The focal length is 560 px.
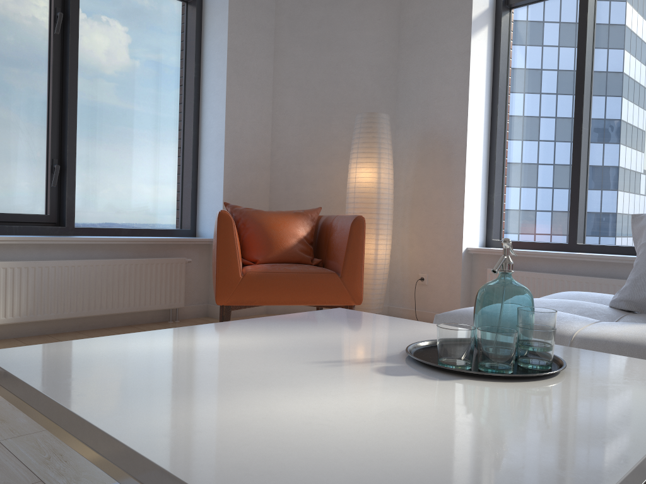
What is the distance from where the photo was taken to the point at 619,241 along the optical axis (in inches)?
148

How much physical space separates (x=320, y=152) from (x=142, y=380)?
3653 mm

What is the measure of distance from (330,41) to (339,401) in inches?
158

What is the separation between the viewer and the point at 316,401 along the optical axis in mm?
883

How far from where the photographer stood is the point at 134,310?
147 inches

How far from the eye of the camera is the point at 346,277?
130 inches

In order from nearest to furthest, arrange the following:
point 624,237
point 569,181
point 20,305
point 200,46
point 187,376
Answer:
point 187,376, point 20,305, point 624,237, point 569,181, point 200,46

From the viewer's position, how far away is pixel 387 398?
911mm

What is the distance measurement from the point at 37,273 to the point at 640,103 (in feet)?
12.9

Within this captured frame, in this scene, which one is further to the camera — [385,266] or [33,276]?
[385,266]

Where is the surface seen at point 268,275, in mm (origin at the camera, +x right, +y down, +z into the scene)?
(-312, 189, 3194)

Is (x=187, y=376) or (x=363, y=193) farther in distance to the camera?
(x=363, y=193)

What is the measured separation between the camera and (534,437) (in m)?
0.76

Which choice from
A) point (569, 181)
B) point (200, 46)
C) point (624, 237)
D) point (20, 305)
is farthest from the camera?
point (200, 46)

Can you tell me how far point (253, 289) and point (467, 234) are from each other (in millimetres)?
1764

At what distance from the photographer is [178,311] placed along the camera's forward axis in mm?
4026

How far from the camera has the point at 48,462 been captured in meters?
1.64

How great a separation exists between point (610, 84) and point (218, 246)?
112 inches

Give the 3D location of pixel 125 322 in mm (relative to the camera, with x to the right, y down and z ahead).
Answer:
(-1339, 551, 3800)

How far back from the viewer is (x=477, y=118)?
414cm

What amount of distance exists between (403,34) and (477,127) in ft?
3.25

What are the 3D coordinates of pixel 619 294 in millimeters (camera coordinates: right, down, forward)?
(1201, 214, 2269)

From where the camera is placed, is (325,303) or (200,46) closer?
(325,303)
